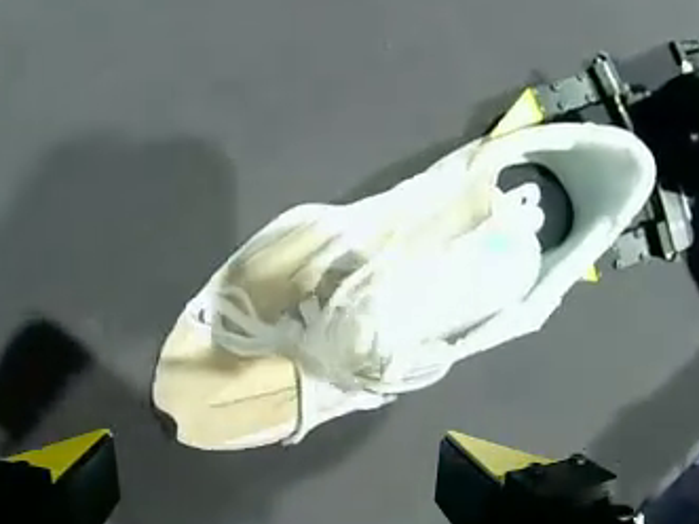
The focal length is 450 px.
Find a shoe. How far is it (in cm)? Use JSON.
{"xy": [347, 307], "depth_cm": 18.0}
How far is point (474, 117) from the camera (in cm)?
27.5
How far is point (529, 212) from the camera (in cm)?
23.8
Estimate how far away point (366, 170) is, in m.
0.27
